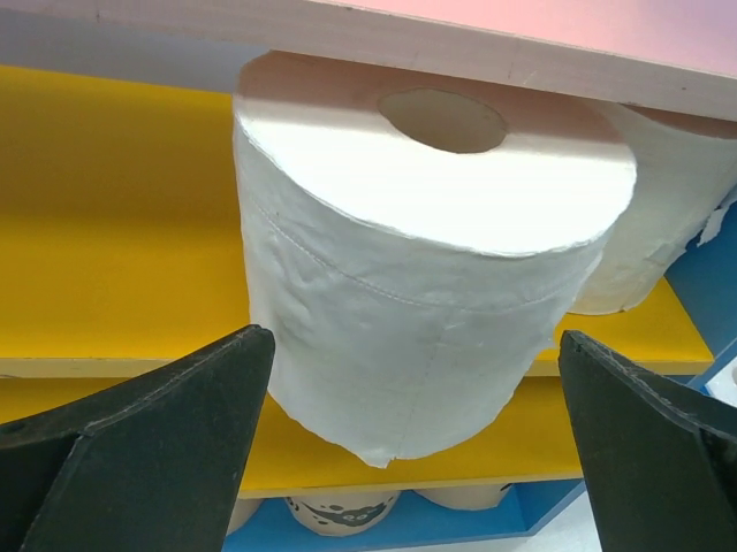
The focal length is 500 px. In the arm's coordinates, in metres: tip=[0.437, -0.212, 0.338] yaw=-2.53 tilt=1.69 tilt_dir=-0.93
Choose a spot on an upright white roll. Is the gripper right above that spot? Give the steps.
Upright white roll: pixel (428, 265)
Where the gripper would land: (413, 338)
Gap right in the picture ~ -0.005 m, ignoring height (the point only appears right of the landing spot because of the viewpoint)
Gap up in the picture ~ -0.016 m, ignoring height (the point only appears above the landing spot because of the viewpoint)
Picture right, in the arm's axes = (cos(yaw), sin(yaw)) = (cos(-2.53), sin(-2.53)) = (-0.819, -0.574)
Picture up, in the arm's axes = (-sin(yaw), cos(yaw)) = (0.574, -0.819)
Move = gap right * picture right + gap up * picture up = -0.005 * (-0.819, -0.574) + (-0.016) * (0.574, -0.819) = (-0.005, 0.016) m
New position = tip + move = (0.437, -0.212) + (-0.005, 0.016) = (0.432, -0.196) m
Length of the move = sqrt((-0.005)**2 + 0.016**2) = 0.017 m
Lined up (within 0.02 m)? 0.017 < 0.02, so yes
